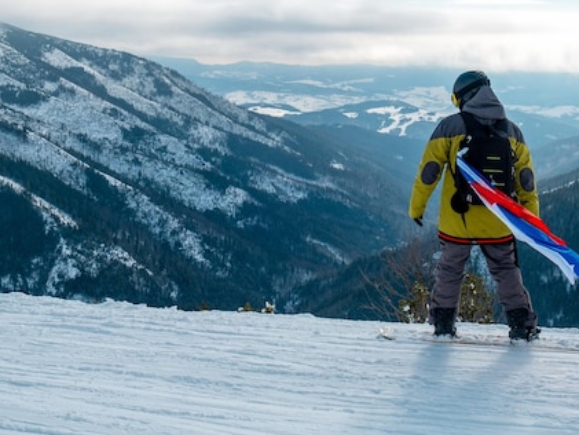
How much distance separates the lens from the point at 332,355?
7.61 meters

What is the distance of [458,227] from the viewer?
25.4 ft

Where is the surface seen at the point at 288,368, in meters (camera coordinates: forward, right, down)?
(7.18, -0.01, 1.43)

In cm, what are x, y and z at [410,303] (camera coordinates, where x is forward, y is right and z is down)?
(1690, 270, 192)

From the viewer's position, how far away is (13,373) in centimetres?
695

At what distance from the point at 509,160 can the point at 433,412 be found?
2.87 meters

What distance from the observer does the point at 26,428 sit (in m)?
5.46

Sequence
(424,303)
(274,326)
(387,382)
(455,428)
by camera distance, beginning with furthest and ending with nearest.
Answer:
(424,303)
(274,326)
(387,382)
(455,428)

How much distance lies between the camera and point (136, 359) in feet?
24.6

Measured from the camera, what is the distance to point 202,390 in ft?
21.4

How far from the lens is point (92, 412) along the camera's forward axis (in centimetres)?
587

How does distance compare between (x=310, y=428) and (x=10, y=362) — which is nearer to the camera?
(x=310, y=428)

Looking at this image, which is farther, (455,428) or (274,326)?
(274,326)

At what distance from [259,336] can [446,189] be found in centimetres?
267

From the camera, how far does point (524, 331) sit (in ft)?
26.1

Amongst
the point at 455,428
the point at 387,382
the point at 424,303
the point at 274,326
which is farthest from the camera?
the point at 424,303

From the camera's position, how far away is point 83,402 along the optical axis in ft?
20.1

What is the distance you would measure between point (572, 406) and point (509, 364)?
1289 millimetres

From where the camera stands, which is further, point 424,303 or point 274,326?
point 424,303

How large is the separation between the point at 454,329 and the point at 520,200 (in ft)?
5.13

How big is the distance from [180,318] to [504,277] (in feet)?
13.2

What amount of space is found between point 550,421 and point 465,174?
267cm

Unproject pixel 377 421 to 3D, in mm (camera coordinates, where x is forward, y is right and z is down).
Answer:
(5686, 658, 1527)
